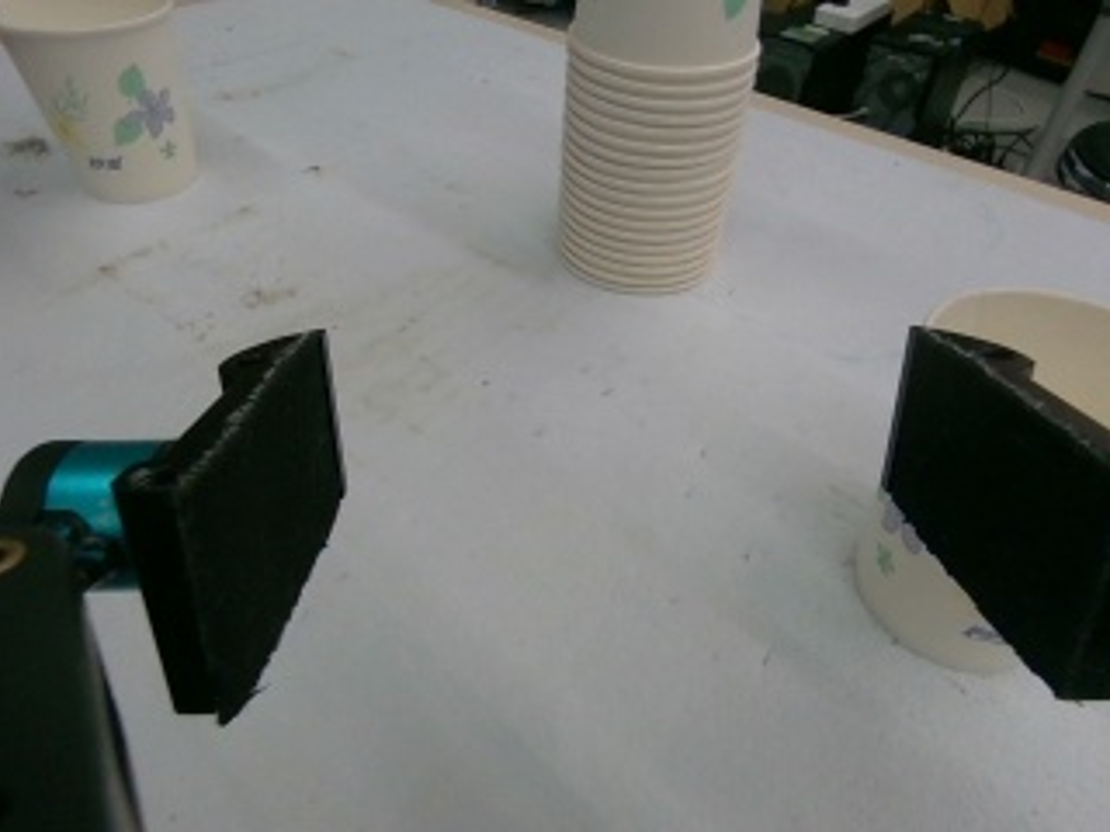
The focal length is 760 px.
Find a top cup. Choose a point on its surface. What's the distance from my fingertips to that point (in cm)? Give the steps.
Where the fingertips would meet: pixel (614, 458), depth ≈ 11.2 cm
Top cup: pixel (674, 39), depth ≈ 25.1 cm
Forward = object depth - fingertip depth = 25.1 - 11.2 = 13.9 cm
Right of the fingertips ≈ 3.1 cm
Down from the fingertips ≈ -13.2 cm
Total distance = √(forward² + right² + down²) = √(13.9² + 3.1² + (-13.2)²) = 19.4 cm
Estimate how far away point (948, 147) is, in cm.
180.3
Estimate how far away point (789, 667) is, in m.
0.20
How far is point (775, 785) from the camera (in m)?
0.18
